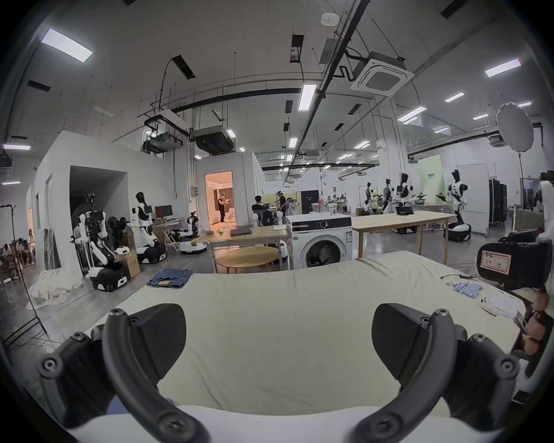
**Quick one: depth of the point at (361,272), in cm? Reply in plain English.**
The z-distance from the camera to the point at (361,272) is 91.9 cm.

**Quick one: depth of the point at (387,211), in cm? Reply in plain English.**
The z-distance from the camera to the point at (387,211) is 412.9 cm.

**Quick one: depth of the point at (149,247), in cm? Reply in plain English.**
The z-distance from the camera to the point at (149,247) is 285.8 cm.

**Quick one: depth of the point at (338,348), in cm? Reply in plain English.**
The z-distance from the camera to the point at (338,348) is 41.1 cm.

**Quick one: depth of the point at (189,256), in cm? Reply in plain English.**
The z-distance from the camera to the point at (189,256) is 328.1 cm.

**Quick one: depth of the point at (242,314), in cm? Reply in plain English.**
The z-distance from the camera to the point at (242,314) is 64.3 cm.

